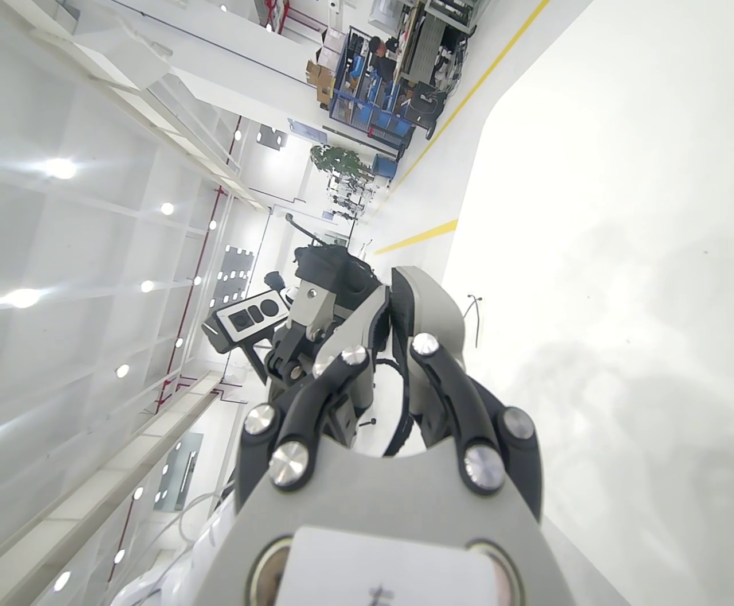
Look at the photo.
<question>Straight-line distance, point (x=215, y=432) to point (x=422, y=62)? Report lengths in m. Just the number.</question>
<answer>8.73</answer>
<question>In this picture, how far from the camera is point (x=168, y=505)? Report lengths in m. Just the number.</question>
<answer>5.91</answer>
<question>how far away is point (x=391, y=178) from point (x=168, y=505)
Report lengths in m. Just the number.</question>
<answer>9.03</answer>
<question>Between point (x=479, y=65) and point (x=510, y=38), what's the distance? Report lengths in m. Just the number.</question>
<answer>0.55</answer>
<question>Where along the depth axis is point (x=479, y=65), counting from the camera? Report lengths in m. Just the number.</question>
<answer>2.68</answer>
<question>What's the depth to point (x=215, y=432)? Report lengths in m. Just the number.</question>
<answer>6.34</answer>
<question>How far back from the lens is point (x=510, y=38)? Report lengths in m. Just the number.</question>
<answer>2.18</answer>
